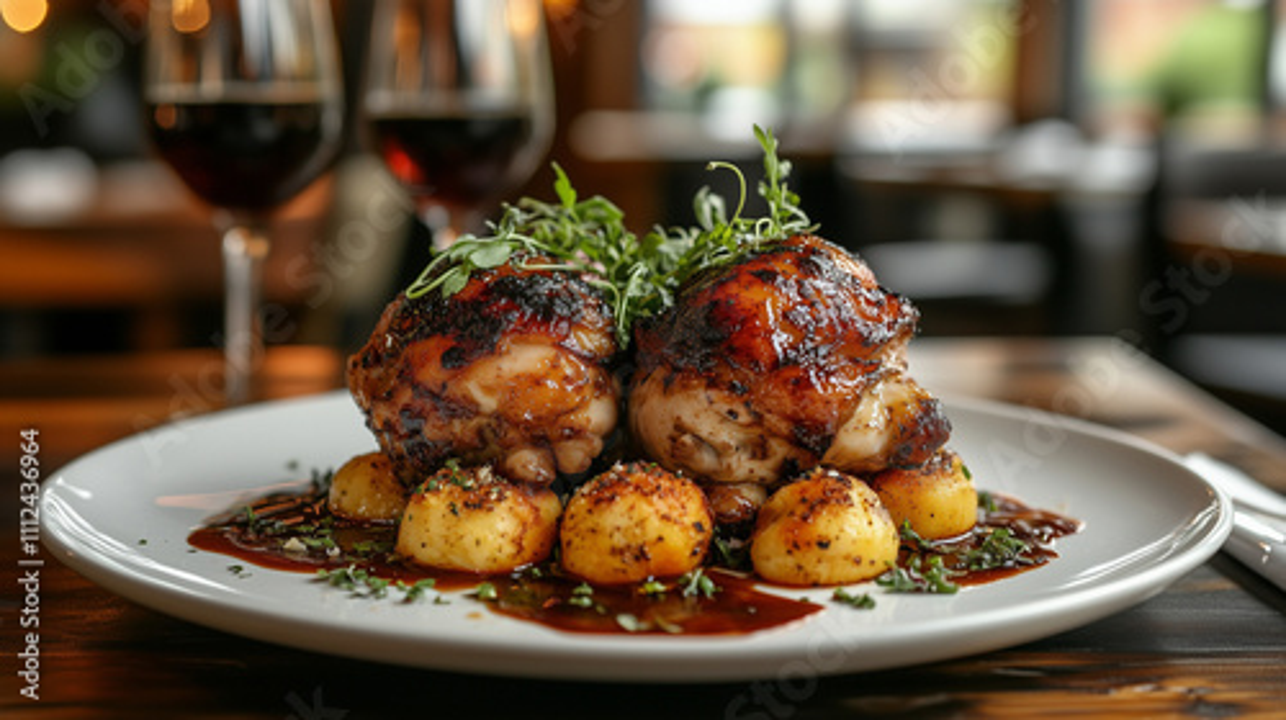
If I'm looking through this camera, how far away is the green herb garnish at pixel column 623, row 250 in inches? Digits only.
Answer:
21.0
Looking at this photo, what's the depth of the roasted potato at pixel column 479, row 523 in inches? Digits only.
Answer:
17.7
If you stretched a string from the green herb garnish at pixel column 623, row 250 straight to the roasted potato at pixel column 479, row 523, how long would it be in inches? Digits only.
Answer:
4.4
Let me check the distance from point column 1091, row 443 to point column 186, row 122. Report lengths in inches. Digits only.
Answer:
11.5
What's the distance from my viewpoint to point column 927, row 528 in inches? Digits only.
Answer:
19.0
